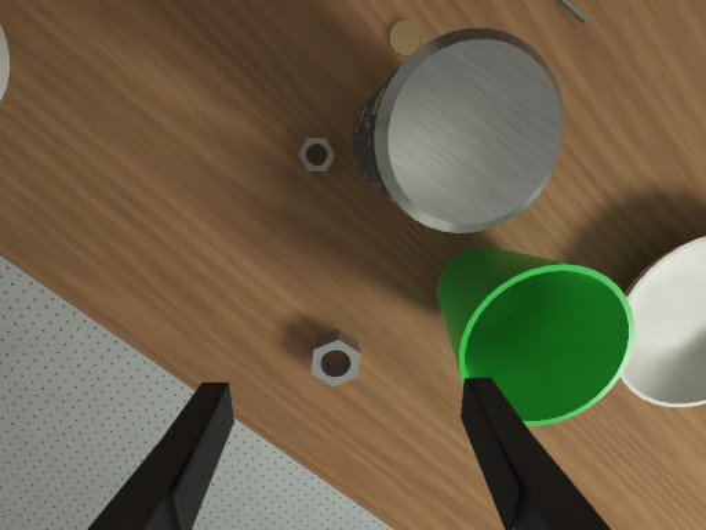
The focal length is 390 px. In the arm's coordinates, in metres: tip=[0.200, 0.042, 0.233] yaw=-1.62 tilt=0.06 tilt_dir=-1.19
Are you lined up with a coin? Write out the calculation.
Coin: at (404, 37)
Where the gripper would land: (335, 266)
Offset right in the picture ≈ 0.043 m
Offset up in the picture ≈ 0.138 m
Picture right, in the arm's axes = (cos(yaw), sin(yaw)) = (cos(-1.62), sin(-1.62)) = (-0.049, -0.999)
Picture up, in the arm's axes = (-sin(yaw), cos(yaw)) = (0.999, -0.049)
Move = offset right × picture right + offset up × picture up = 0.043 × (-0.049, -0.999) + 0.138 × (0.999, -0.049) = (0.136, -0.050) m
New position = tip + move = (0.200, 0.042) + (0.136, -0.050) = (0.336, -0.008) m
Length of the move = √(0.136² + (-0.050)²) = 0.145 m
Lined up (within 0.02 m)? 0.145 ≥ 0.02, so no
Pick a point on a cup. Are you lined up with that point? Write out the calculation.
Cup: at (535, 330)
Where the gripper would land: (335, 266)
Offset right in the picture ≈ 0.130 m
Offset up in the picture ≈ -0.039 m
Picture right, in the arm's axes = (cos(yaw), sin(yaw)) = (cos(-1.62), sin(-1.62)) = (-0.049, -0.999)
Picture up, in the arm's axes = (-sin(yaw), cos(yaw)) = (0.999, -0.049)
Move = offset right × picture right + offset up × picture up = 0.130 × (-0.049, -0.999) + (-0.039) × (0.999, -0.049) = (-0.045, -0.128) m
New position = tip + move = (0.200, 0.042) + (-0.045, -0.128) = (0.155, -0.086) m
Length of the move = √((-0.045)² + (-0.128)²) = 0.136 m
Lined up (within 0.02 m)? 0.136 ≥ 0.02, so no
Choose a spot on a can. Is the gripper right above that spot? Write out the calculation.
Can: at (464, 130)
Where the gripper would land: (335, 266)
Offset right in the picture ≈ 0.041 m
Offset up in the picture ≈ 0.083 m
Picture right, in the arm's axes = (cos(yaw), sin(yaw)) = (cos(-1.62), sin(-1.62)) = (-0.049, -0.999)
Picture up, in the arm's axes = (-sin(yaw), cos(yaw)) = (0.999, -0.049)
Move = offset right × picture right + offset up × picture up = 0.041 × (-0.049, -0.999) + 0.083 × (0.999, -0.049) = (0.081, -0.045) m
New position = tip + move = (0.200, 0.042) + (0.081, -0.045) = (0.281, -0.003) m
Length of the move = √(0.081² + (-0.045)²) = 0.093 m
Lined up (within 0.02 m)? 0.093 ≥ 0.02, so no
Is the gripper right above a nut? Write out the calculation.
Nut: at (305, 159)
Where the gripper would land: (335, 266)
Offset right in the picture ≈ -0.017 m
Offset up in the picture ≈ 0.071 m
Picture right, in the arm's axes = (cos(yaw), sin(yaw)) = (cos(-1.62), sin(-1.62)) = (-0.049, -0.999)
Picture up, in the arm's axes = (-sin(yaw), cos(yaw)) = (0.999, -0.049)
Move = offset right × picture right + offset up × picture up = -0.017 × (-0.049, -0.999) + 0.071 × (0.999, -0.049) = (0.072, 0.014) m
New position = tip + move = (0.200, 0.042) + (0.072, 0.014) = (0.272, 0.056) m
Length of the move = √(0.072² + 0.014²) = 0.073 m
Lined up (within 0.02 m)? 0.073 ≥ 0.02, so no
